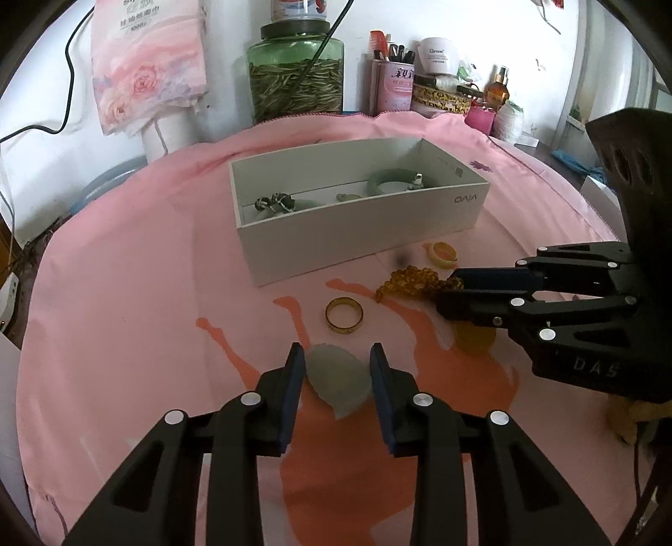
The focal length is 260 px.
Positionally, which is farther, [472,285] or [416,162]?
[416,162]

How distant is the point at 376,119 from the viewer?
1.043ft

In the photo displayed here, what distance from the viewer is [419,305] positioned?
151 millimetres

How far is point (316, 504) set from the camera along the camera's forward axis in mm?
83

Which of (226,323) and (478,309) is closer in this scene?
(478,309)

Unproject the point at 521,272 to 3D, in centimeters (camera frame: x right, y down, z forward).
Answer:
(10.7, -0.7, 12.1)

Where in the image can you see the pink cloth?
[126, 294]

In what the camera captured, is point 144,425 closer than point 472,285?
Yes

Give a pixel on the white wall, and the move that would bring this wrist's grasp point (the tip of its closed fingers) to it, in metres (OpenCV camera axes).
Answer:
[219, 104], offset (-0.169, -0.295, 0.145)

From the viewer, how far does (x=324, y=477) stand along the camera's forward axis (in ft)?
0.301

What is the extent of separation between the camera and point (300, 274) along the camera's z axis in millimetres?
163

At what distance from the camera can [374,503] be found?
0.083m

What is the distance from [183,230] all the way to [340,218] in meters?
0.141

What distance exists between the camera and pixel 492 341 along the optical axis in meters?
0.135

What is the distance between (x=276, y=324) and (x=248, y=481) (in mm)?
99

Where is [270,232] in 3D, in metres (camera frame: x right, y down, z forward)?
(-0.035, -0.028, 0.130)

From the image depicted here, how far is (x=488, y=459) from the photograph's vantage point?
5.2 cm

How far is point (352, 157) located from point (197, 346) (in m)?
0.195

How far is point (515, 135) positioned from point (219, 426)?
0.615 meters
